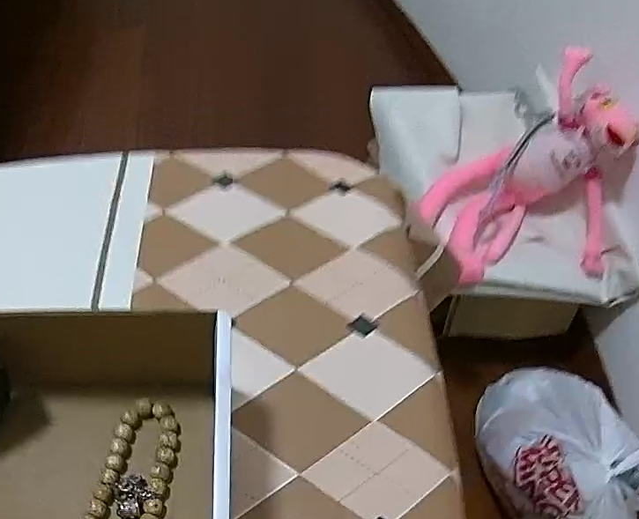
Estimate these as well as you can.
Say the depth of the spot at [512, 454].
=> 0.62 meters
Which is nearer to us in this shot, the spot at [327, 141] or the spot at [175, 34]?
=> The spot at [327, 141]
which is nearer, the spot at [138, 288] or the spot at [373, 41]
=> The spot at [138, 288]
